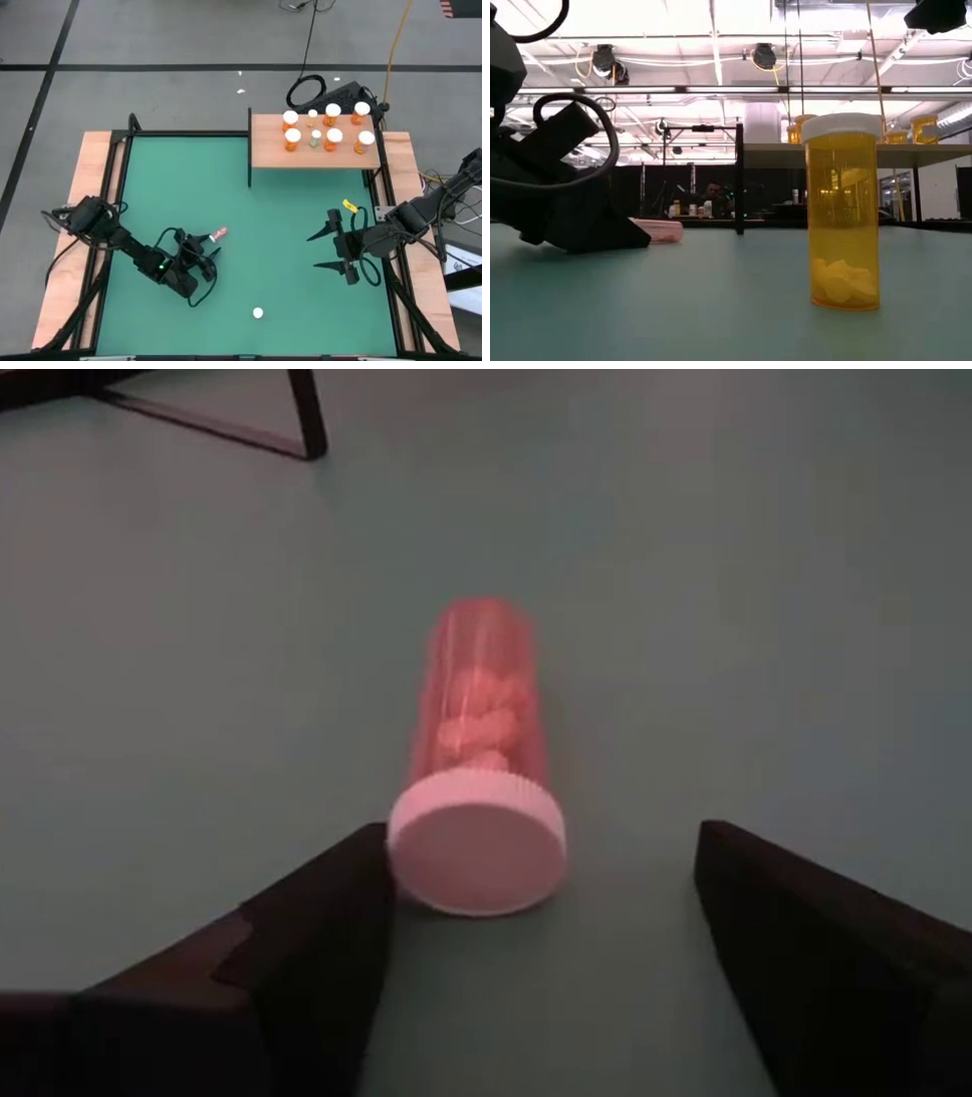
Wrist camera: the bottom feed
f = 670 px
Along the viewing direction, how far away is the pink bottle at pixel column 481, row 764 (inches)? I'd say 3.9 in.
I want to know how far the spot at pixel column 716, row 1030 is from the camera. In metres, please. It's 0.091 m away.
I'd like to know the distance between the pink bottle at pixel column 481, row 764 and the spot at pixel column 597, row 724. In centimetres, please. They're about 4.7 cm apart.
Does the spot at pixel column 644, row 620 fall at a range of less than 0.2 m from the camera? Yes
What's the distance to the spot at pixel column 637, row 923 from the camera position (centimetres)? 10.4 cm.
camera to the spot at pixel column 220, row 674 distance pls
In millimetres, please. The spot at pixel column 220, row 674 sits about 159 mm away.
